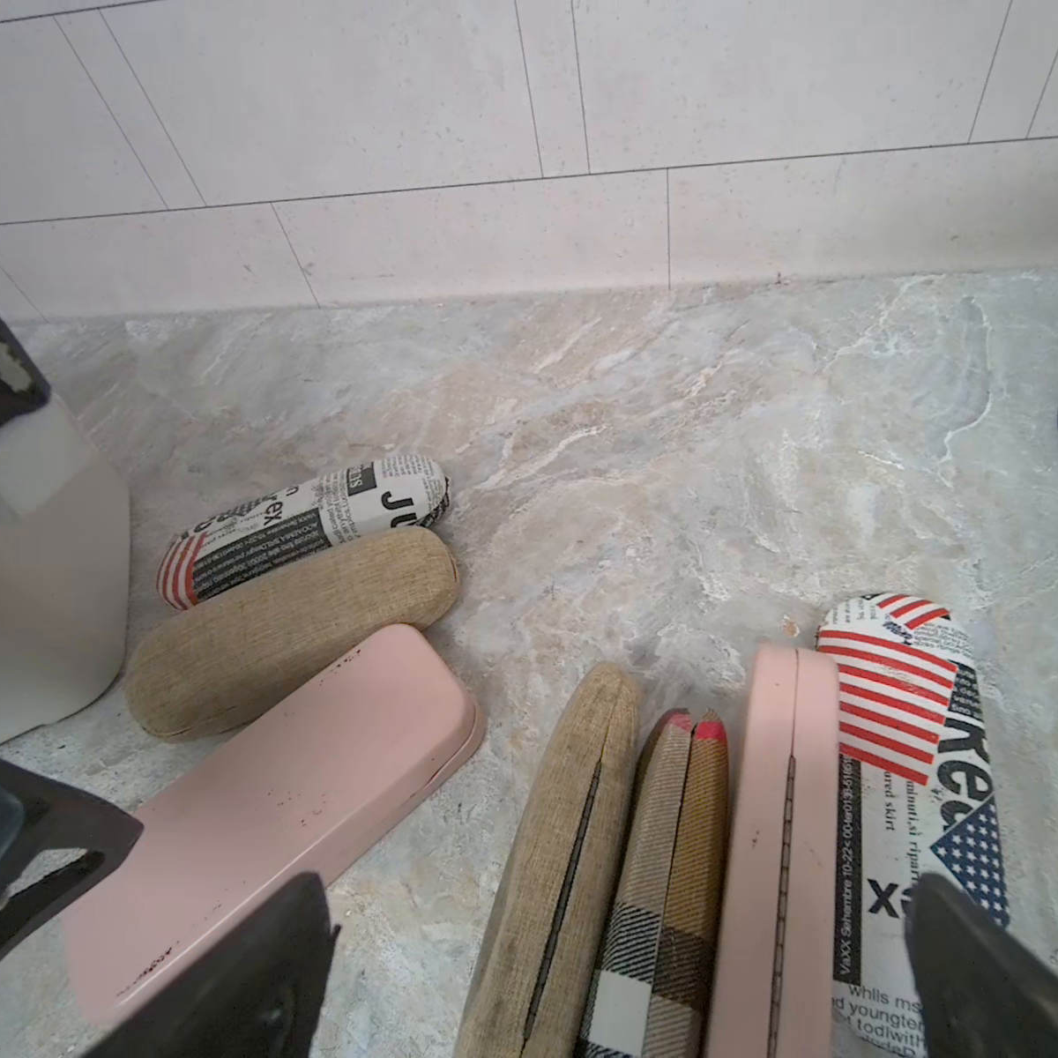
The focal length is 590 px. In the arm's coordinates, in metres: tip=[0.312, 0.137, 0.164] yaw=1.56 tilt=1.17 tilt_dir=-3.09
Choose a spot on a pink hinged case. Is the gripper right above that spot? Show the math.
Pink hinged case: pixel (297, 795)
Going straight down, the gripper lands at: (656, 988)
Gap right in the picture: about -0.146 m
Gap up in the picture: about 0.064 m
Picture right, in the arm's axes = (cos(yaw), sin(yaw)) = (cos(1.56), sin(1.56)) = (0.011, 1.000)
Picture up, in the arm's axes = (-sin(yaw), cos(yaw)) = (-1.000, 0.011)
Move = gap right * picture right + gap up * picture up = -0.146 * (0.011, 1.000) + 0.064 * (-1.000, 0.011) = (-0.066, -0.145) m
New position = tip + move = (0.312, 0.137) + (-0.066, -0.145) = (0.246, -0.008) m
Distance to move = sqrt((-0.066)^2 + (-0.145)^2) = 0.159 m
Lined up (within 0.02 m)? 0.159 >= 0.02, so no
